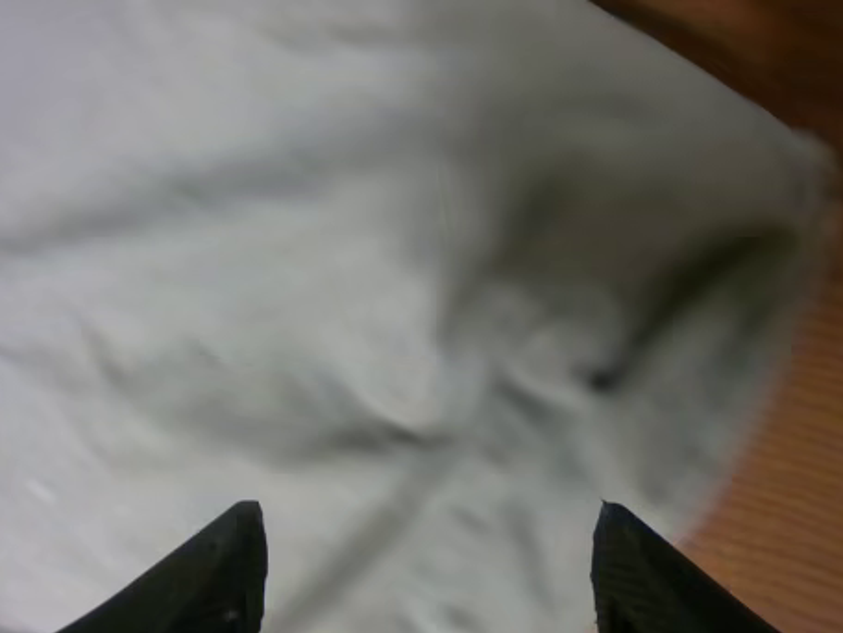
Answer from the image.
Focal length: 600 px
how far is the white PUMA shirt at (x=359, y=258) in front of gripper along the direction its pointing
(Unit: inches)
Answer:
4.3
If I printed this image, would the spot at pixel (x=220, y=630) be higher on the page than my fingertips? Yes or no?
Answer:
No
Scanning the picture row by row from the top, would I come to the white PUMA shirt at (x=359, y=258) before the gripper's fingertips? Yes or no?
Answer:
Yes
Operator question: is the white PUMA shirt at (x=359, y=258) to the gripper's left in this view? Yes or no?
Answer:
Yes
